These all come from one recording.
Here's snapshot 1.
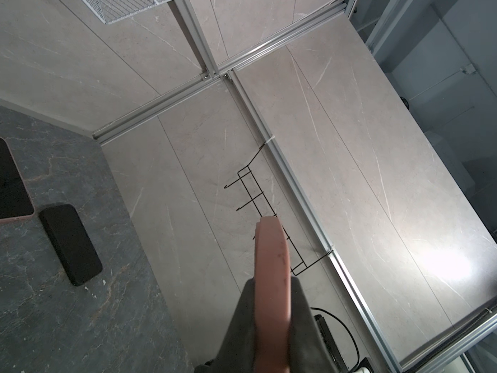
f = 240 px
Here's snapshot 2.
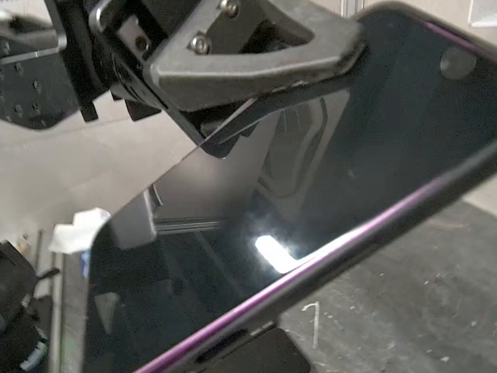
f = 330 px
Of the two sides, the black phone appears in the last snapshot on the right.
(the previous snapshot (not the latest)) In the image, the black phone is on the left.
